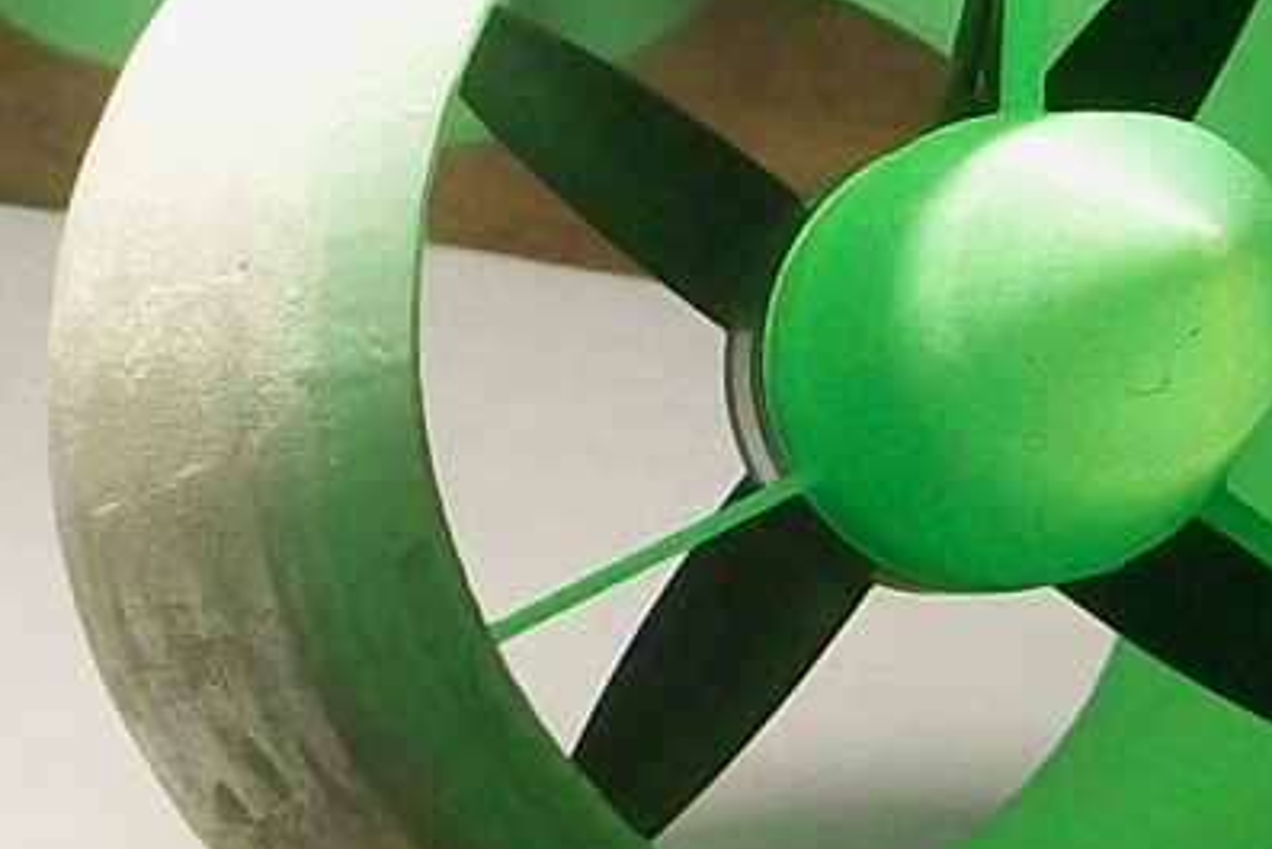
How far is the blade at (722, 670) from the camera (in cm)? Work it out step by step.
Edge pixels: (821, 520), (601, 795)
True size: about 2.4 cm
Apparent size = sqrt((821 - 601)^2 + (795 - 520)^2) = 352 px
Focal length: about 2360 px
Distance = focal length * true size / apparent size = 2360 * 2.4 / 352 = 16.1 cm
